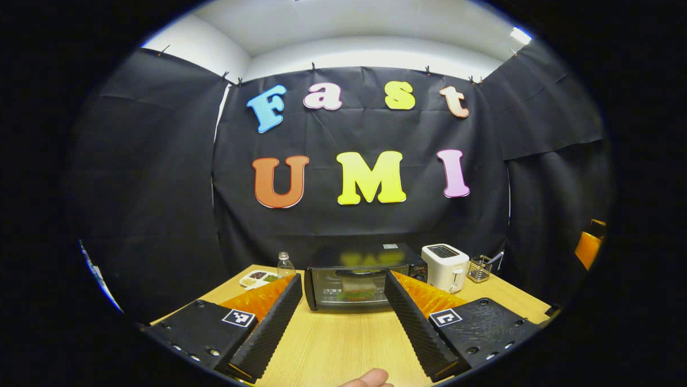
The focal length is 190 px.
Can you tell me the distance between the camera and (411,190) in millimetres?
842

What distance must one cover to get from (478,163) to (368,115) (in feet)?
2.284

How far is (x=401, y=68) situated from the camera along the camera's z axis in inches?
36.50

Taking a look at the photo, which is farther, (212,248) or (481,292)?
(212,248)

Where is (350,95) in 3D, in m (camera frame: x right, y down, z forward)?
(0.041, -0.646, 0.919)

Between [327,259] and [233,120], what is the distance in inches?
39.82

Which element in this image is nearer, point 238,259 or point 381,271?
point 381,271

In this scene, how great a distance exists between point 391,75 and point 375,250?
44.67 inches

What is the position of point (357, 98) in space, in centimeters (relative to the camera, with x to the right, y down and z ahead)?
(7.7, -62.3, 92.0)

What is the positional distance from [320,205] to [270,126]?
1.886ft

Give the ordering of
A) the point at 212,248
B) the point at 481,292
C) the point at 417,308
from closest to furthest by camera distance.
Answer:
the point at 417,308
the point at 481,292
the point at 212,248

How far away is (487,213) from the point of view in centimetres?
77.2

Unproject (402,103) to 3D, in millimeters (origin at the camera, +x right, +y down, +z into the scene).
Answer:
(332, -584, 885)

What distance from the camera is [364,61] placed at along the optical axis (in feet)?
3.120

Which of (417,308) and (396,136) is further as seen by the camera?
(396,136)

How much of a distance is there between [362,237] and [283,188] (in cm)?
47.7

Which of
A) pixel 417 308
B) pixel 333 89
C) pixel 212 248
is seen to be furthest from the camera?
pixel 333 89

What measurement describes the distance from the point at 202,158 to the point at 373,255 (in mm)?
957

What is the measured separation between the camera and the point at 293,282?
12.2 centimetres

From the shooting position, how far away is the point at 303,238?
852 mm

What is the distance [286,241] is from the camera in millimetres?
851

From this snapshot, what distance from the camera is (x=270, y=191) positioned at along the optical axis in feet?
2.880

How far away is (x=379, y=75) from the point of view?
910 mm
